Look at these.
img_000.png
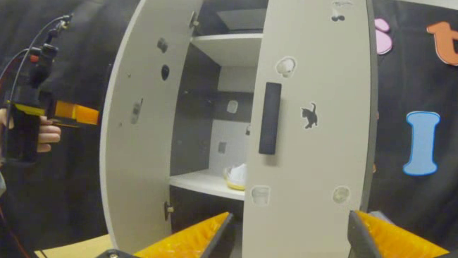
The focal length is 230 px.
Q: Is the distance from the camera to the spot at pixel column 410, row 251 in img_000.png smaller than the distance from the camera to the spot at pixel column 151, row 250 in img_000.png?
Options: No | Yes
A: Yes
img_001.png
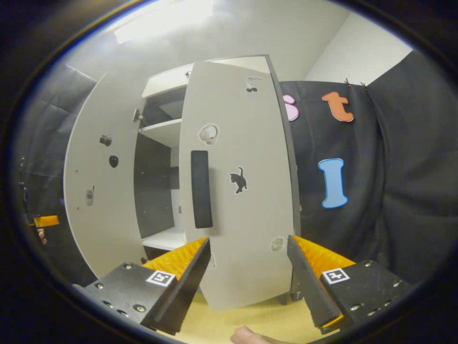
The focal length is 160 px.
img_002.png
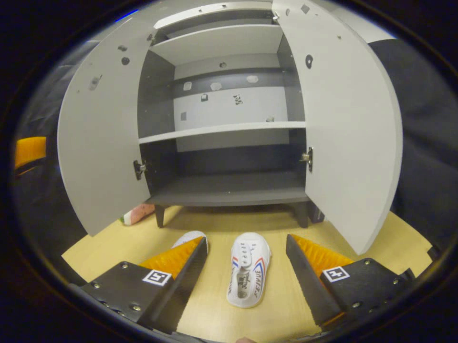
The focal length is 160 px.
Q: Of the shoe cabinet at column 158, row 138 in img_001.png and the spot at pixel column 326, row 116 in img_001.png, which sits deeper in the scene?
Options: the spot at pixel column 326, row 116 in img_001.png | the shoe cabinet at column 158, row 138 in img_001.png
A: the spot at pixel column 326, row 116 in img_001.png
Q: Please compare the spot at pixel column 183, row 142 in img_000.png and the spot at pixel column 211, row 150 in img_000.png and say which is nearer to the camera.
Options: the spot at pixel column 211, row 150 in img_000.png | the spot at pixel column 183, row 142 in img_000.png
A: the spot at pixel column 183, row 142 in img_000.png
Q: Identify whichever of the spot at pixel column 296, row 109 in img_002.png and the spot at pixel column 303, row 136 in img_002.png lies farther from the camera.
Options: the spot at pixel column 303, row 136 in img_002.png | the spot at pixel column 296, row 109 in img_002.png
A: the spot at pixel column 296, row 109 in img_002.png
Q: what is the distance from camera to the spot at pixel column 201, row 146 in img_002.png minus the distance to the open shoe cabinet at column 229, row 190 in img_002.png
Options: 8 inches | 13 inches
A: 8 inches
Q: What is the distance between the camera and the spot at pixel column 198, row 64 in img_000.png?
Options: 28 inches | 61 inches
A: 28 inches
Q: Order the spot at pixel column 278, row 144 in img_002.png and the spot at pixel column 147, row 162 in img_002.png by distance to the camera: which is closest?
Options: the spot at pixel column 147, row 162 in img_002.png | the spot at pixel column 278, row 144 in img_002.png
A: the spot at pixel column 147, row 162 in img_002.png
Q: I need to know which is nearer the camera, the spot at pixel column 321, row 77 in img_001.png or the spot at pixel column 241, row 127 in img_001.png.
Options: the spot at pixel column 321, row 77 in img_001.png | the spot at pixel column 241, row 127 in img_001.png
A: the spot at pixel column 241, row 127 in img_001.png
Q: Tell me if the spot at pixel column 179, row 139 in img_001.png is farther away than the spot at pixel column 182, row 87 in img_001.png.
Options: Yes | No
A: Yes
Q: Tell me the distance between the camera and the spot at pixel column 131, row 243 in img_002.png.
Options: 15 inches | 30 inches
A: 15 inches
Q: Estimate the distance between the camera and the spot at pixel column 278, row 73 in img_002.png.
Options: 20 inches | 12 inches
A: 20 inches
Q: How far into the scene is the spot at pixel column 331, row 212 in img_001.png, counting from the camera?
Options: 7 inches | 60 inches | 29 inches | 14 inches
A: 29 inches
